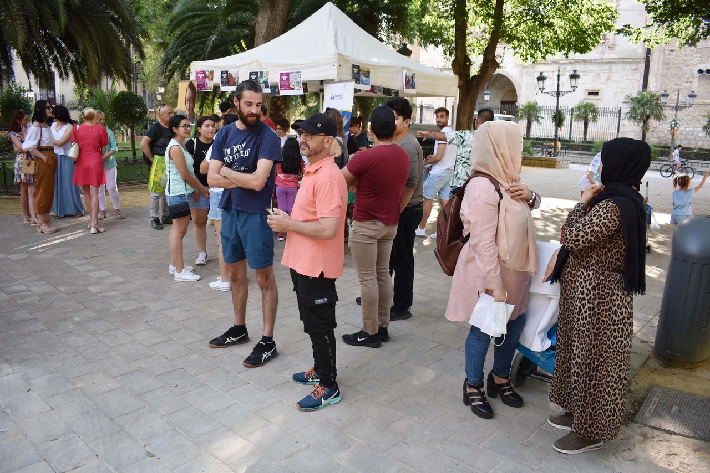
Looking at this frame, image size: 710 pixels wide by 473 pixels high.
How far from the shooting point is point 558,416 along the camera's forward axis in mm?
3387

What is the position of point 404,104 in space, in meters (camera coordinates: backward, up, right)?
(-4.47, 1.09, 0.41)

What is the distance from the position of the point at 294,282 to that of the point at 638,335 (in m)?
3.47

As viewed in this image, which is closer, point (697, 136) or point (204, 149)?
point (204, 149)

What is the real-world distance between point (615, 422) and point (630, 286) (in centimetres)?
79

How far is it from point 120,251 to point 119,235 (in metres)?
1.06

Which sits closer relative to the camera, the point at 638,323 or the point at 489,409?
the point at 489,409

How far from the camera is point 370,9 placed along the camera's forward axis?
16578 millimetres

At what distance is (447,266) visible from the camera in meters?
3.49

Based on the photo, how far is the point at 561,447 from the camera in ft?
10.2

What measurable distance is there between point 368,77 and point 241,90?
3.86m

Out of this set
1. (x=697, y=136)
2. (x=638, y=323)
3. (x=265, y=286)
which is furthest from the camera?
(x=697, y=136)

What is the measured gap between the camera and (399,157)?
4234 millimetres

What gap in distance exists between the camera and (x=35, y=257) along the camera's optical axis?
693 cm

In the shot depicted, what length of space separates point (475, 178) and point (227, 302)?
3.14 meters

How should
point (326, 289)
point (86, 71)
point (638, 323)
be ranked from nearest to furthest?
point (326, 289) < point (638, 323) < point (86, 71)

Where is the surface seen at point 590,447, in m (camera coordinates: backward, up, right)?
(-3.11, -1.21, 1.35)

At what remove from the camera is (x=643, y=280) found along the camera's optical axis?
9.77 ft

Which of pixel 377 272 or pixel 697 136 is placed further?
pixel 697 136

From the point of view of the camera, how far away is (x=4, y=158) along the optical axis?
1805cm

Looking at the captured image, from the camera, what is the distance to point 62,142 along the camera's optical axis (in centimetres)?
855

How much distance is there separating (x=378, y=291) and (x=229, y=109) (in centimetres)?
488

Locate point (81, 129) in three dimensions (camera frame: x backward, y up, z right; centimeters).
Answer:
(-832, 163, -418)
